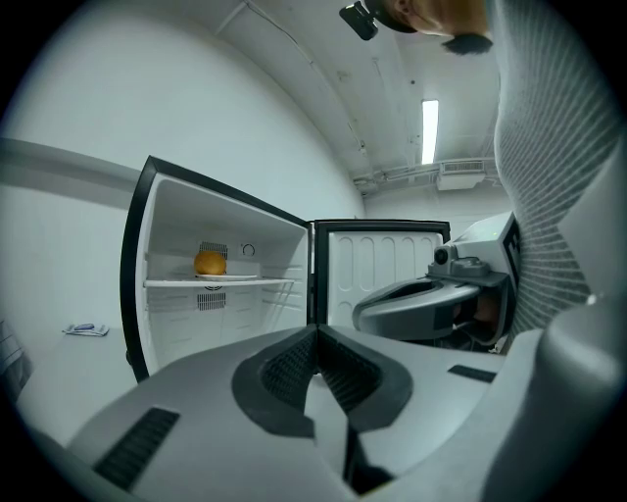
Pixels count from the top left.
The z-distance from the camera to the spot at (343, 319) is 15.0 in.
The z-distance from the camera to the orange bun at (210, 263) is 11.4 in.
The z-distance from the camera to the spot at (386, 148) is 83.5 in.
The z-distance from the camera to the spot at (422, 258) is 14.4 in.
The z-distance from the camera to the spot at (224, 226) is 14.8 in.
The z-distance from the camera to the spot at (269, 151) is 42.0 in.
